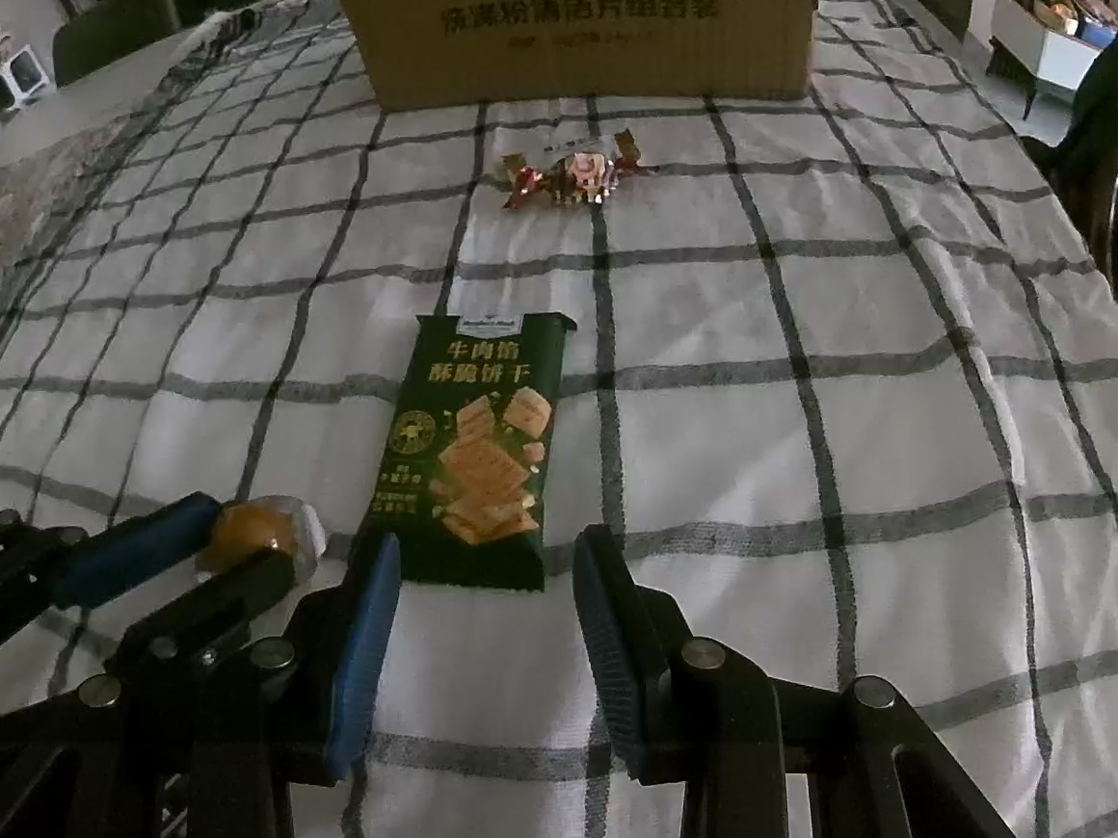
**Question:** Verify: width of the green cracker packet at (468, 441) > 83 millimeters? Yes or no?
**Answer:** No

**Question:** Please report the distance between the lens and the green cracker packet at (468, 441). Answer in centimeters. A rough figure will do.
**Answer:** The camera is 16 centimeters from the green cracker packet at (468, 441).

